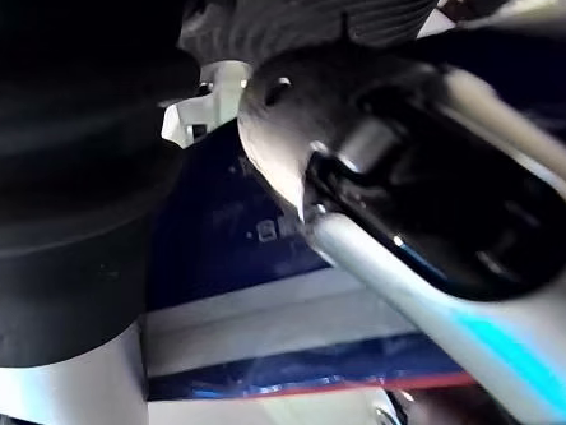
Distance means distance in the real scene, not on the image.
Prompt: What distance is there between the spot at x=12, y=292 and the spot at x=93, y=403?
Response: 3 cm

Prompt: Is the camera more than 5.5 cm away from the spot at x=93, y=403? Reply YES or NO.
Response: YES

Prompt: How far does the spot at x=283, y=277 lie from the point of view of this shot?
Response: 9 cm

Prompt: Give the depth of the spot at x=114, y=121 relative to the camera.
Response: 6 cm

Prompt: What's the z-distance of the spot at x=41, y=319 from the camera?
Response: 7 cm

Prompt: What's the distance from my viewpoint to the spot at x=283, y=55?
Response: 6 cm

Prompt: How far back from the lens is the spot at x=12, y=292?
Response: 6 cm

